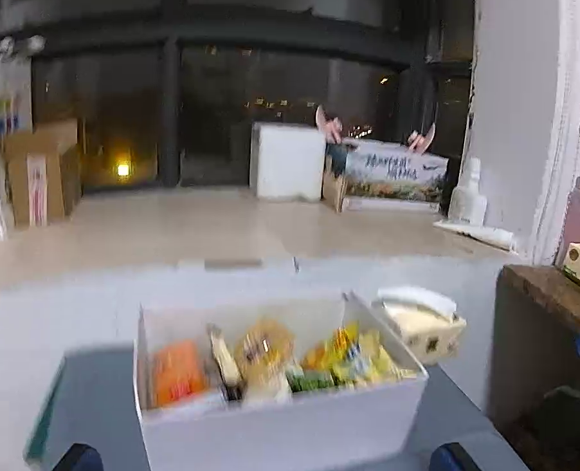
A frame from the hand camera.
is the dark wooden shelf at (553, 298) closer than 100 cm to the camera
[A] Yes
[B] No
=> A
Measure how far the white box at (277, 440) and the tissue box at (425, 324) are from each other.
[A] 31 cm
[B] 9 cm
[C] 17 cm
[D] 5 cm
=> A
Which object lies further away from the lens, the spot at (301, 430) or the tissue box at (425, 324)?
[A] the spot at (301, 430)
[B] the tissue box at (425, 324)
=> B
